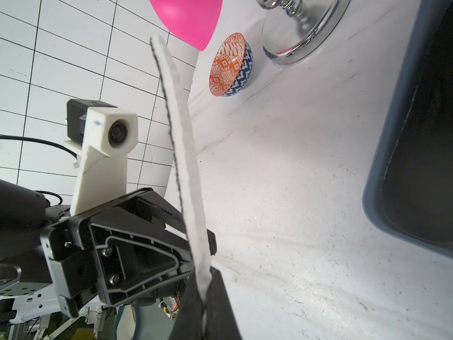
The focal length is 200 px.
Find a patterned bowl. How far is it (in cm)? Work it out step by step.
Pixel: (237, 72)
Opposite edges: (230, 95), (231, 34)
Size in the image = sqrt((231 - 230)^2 + (95 - 34)^2) = 61 px
Real size ≈ 12.0 cm
Distance = focal length * real size / size in the image = 200 * 12.0 / 61 = 39.3 cm
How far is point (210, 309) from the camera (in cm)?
6.9
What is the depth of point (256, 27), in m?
0.43
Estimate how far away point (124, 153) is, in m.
0.14
